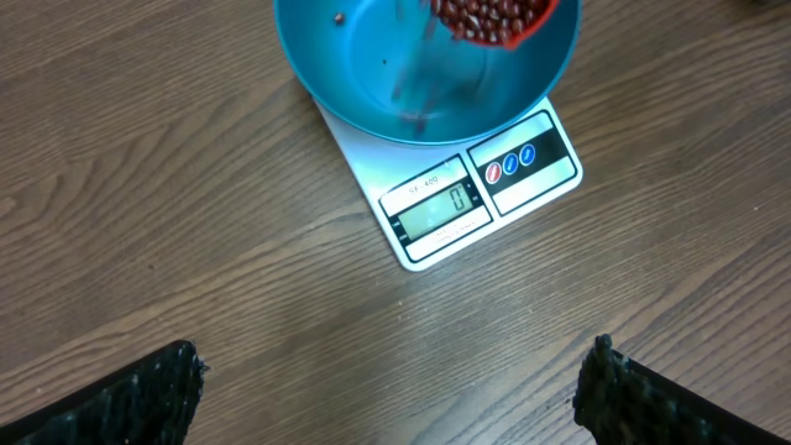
### Work out how far left or right the display at <433, 210> is from the claw.
Right: 1.0 inches

### Determine the axial distance between the fingertips and the display at <433, 210>.
About 7.6 inches

